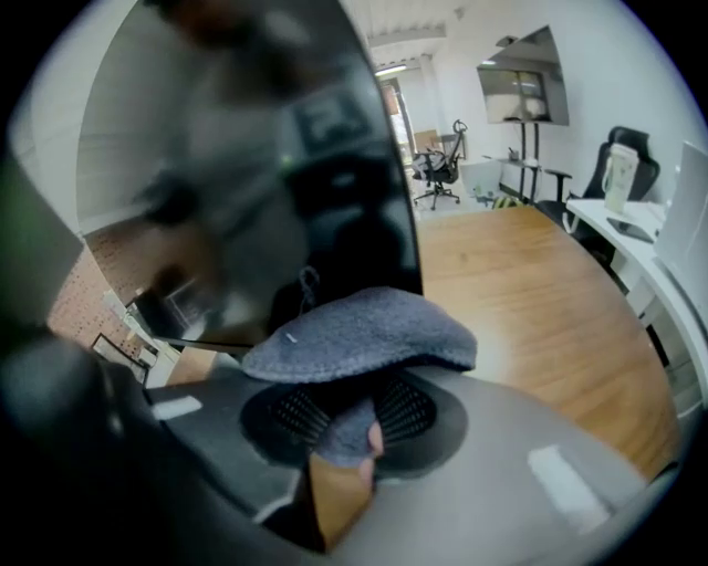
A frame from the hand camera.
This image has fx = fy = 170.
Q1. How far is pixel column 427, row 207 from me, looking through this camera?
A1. approx. 2.03 m

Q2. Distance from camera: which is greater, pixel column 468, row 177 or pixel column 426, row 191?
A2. pixel column 426, row 191

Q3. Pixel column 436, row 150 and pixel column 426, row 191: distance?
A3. approx. 0.82 m

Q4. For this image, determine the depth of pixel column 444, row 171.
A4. approx. 1.69 m

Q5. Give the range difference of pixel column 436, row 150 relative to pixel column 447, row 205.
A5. approx. -0.39 m

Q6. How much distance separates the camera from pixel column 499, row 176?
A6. approx. 1.70 m

